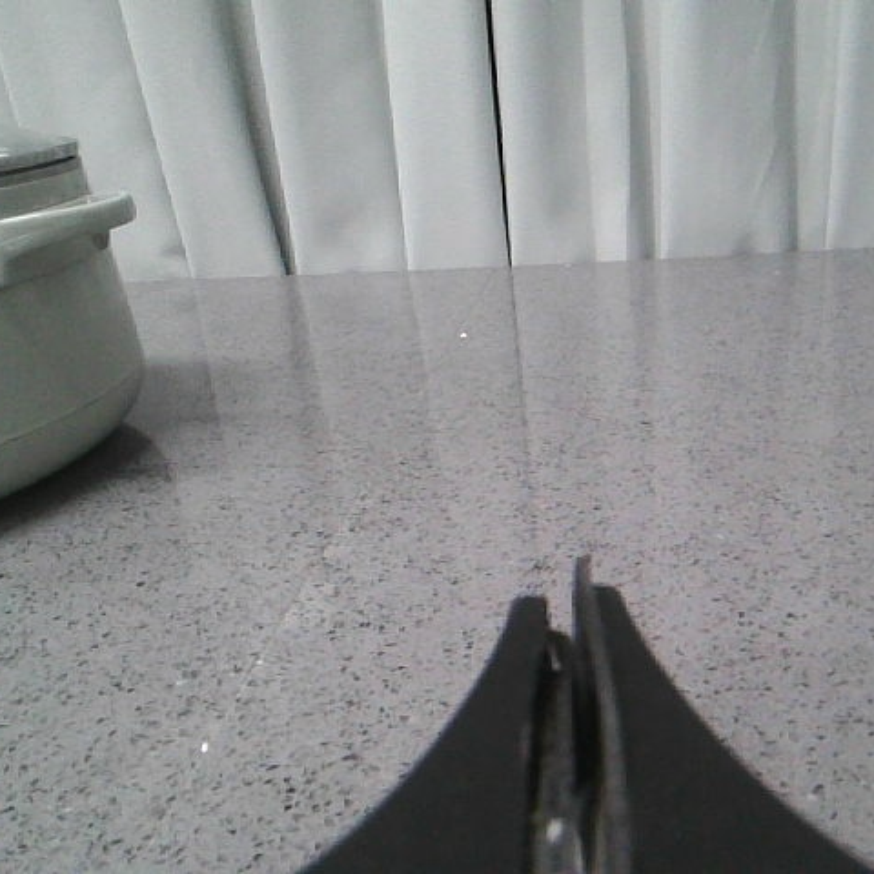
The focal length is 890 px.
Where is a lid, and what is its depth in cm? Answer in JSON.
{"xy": [13, 153], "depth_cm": 36.6}
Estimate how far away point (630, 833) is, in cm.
6.5
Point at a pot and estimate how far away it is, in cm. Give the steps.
Location: (57, 346)
Opposite edges: (59, 137), (59, 467)
Span in the image = 467 − 137 = 330 px
Physical span ≈ 14.6 cm
Distance = focal length × physical span / span in the image = 890 × 14.6 / 330 = 39.4 cm
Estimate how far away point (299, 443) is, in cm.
43.8
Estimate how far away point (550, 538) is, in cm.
33.8
